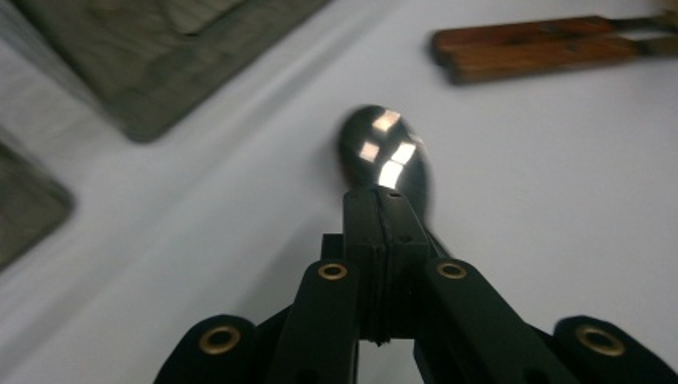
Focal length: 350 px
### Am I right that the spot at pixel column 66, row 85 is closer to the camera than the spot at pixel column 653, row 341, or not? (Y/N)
N

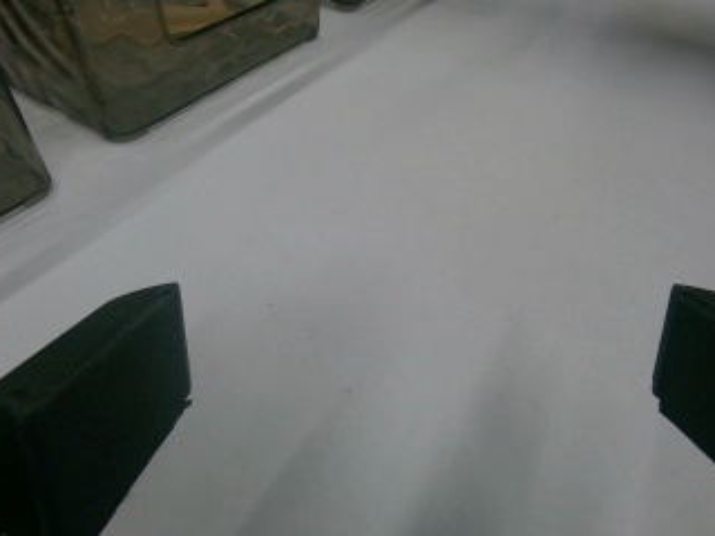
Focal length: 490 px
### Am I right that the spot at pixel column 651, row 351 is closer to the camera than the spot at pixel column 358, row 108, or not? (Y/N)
Y

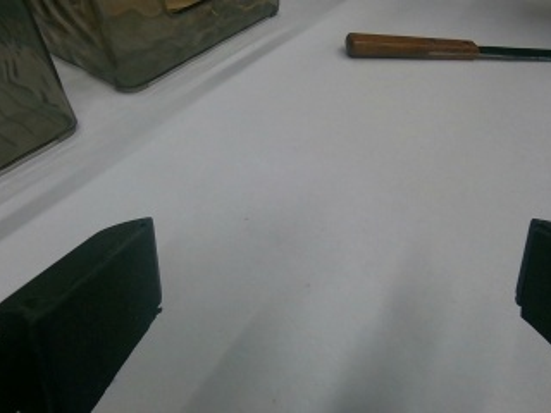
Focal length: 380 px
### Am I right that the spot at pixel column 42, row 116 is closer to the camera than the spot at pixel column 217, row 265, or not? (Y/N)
N

